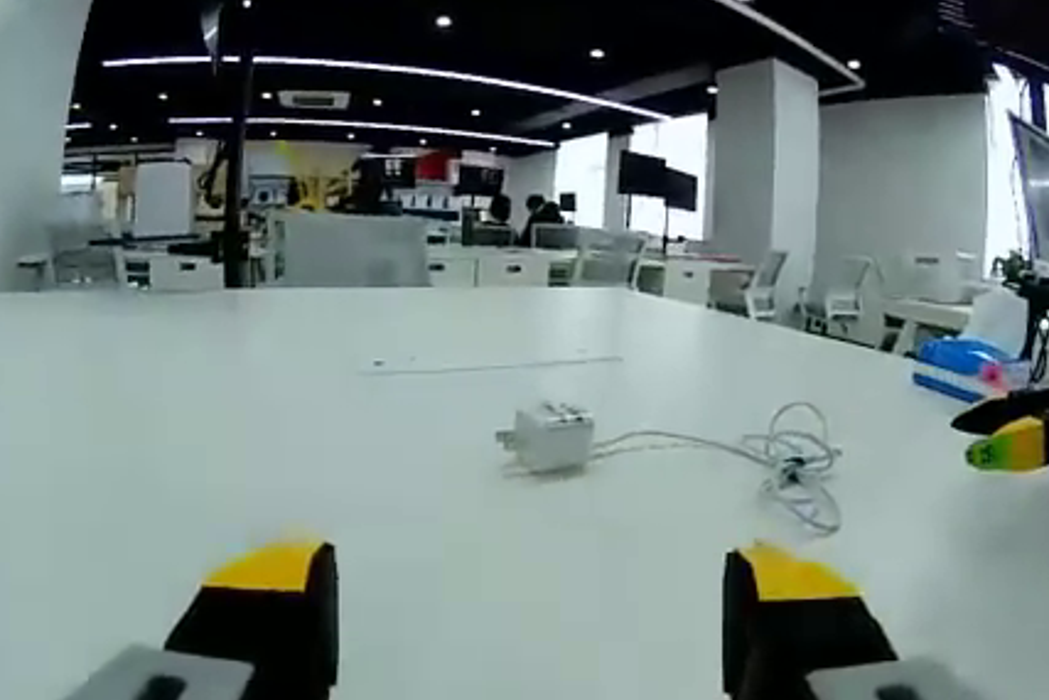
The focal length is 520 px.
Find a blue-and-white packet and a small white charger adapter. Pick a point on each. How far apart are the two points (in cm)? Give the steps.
Blue-and-white packet: pixel (961, 357), depth ≈ 43.3 cm
Small white charger adapter: pixel (549, 433), depth ≈ 29.2 cm
Offset in the image plane ≈ 49.3 cm
Depth offset = 43.3 - 29.2 = 14.1 cm
Straight-line distance = √(offset in the image plane² + depth offset²) = √(49.3² + 14.1²) = 51.3 cm
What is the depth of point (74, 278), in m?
1.619
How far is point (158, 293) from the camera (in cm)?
86.8
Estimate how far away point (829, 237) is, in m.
4.701
